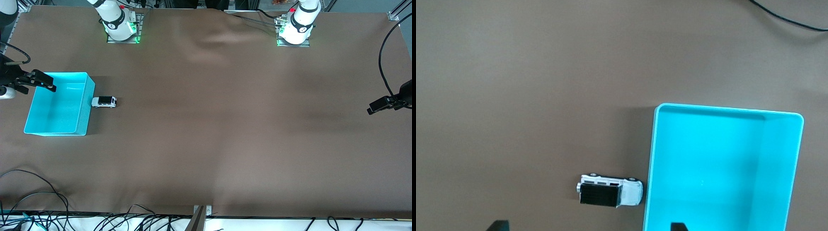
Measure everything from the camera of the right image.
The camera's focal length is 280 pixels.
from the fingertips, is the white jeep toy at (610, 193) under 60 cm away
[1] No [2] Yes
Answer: [2]
